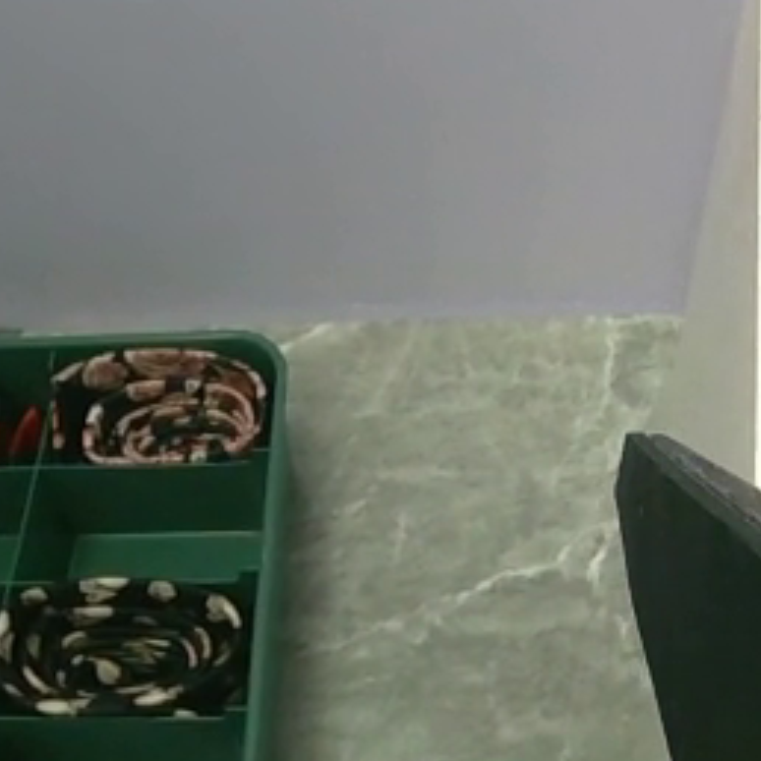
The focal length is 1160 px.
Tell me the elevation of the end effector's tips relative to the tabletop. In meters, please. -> 0.388 metres.
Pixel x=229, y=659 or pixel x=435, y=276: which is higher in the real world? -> Pixel x=229, y=659.
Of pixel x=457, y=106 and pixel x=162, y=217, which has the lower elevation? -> Pixel x=162, y=217.
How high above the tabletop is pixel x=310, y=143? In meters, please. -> 0.125 metres.
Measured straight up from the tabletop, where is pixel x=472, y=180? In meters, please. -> 0.097 metres.
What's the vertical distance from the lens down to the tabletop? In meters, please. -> 0.514 metres.
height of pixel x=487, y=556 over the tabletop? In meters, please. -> 0.000 metres.
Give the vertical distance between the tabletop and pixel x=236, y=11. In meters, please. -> 0.205 metres.
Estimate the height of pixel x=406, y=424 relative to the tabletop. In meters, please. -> 0.000 metres.
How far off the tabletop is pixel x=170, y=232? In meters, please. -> 0.066 metres.
